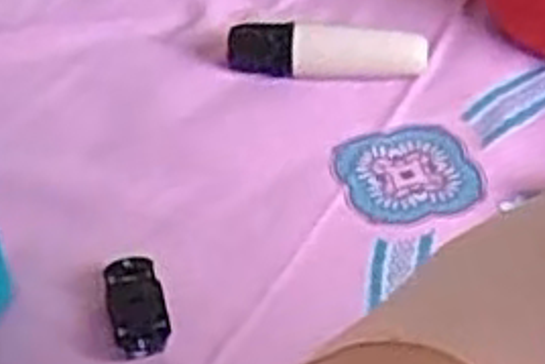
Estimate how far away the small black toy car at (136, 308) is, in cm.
71.1
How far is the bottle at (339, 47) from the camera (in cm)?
83.7
